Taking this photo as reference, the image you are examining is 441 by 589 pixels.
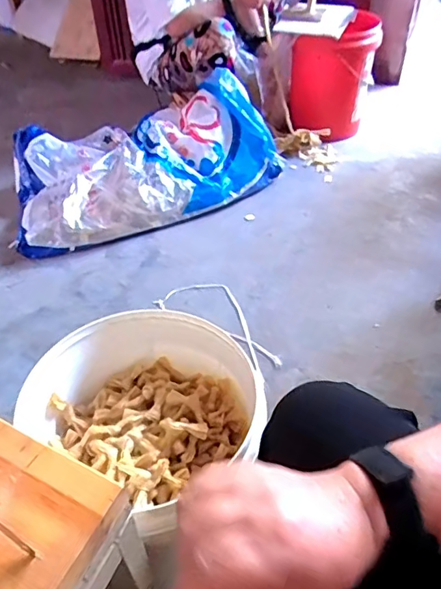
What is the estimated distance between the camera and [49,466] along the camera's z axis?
399 millimetres

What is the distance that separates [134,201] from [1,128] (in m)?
1.047

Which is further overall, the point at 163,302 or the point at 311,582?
the point at 163,302

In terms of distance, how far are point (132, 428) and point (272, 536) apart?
0.439 metres

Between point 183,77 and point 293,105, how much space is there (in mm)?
469

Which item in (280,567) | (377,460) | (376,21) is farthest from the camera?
(376,21)

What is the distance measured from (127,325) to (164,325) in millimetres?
57

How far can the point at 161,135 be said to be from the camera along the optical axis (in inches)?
57.45

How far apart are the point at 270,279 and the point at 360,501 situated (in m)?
1.014

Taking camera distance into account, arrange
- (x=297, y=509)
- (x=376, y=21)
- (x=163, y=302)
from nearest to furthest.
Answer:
(x=297, y=509) < (x=163, y=302) < (x=376, y=21)

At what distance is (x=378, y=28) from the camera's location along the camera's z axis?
64.39 inches

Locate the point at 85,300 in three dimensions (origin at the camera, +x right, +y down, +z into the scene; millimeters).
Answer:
(-336, 14, 1233)

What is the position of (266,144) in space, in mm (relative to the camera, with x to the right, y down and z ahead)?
(141, -458, 1531)

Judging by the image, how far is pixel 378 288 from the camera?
125.9 cm

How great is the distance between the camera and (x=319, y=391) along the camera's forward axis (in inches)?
19.43

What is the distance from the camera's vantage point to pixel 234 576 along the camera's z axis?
23.9 cm

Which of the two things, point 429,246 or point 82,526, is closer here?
point 82,526

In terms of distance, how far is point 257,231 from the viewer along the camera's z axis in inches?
56.80

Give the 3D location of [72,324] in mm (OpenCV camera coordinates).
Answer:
(-351, 72, 1174)

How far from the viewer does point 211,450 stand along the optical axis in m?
0.663

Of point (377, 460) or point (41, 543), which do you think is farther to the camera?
point (41, 543)

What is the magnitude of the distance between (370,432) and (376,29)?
1.569 meters

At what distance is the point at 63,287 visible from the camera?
4.130 ft
